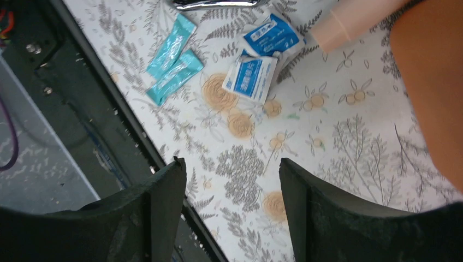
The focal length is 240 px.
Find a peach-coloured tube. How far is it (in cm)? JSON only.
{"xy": [356, 15], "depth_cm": 17.3}
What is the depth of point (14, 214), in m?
0.038
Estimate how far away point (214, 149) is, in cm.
27.7
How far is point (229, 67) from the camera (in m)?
0.242
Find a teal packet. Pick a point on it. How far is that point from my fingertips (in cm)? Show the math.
Where the fingertips would meet: pixel (232, 162), depth ≈ 14.9 cm
Teal packet: pixel (187, 66), depth ≈ 25.2 cm
Ahead = object depth - fingertip depth = 25.2 - 14.9 = 10.3 cm
Right of the fingertips ≈ -4.8 cm
Down from the fingertips ≈ -9.0 cm
Distance = √(ahead² + right² + down²) = √(10.3² + (-4.8)² + (-9.0)²) = 14.5 cm
